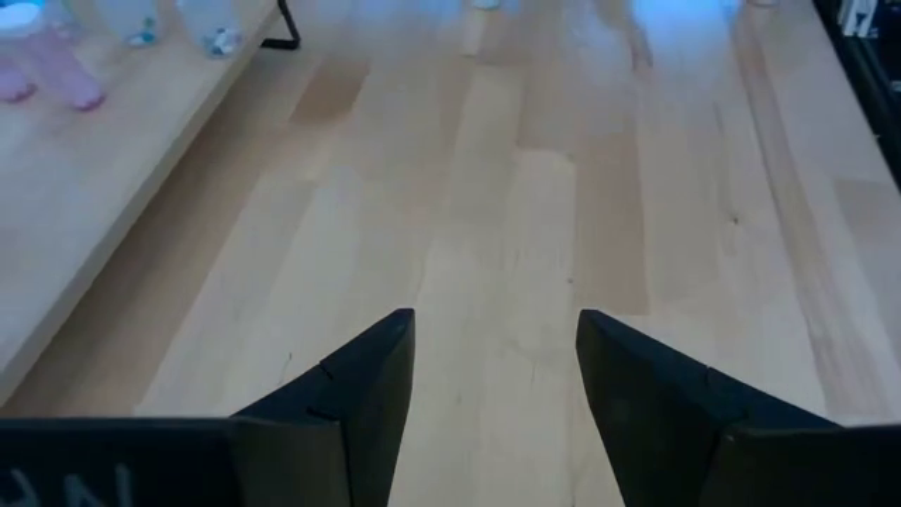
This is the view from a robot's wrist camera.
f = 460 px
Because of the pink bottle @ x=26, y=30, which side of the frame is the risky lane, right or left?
left

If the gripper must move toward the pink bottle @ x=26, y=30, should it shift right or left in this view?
left

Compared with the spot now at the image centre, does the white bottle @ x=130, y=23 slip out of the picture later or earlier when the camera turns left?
later

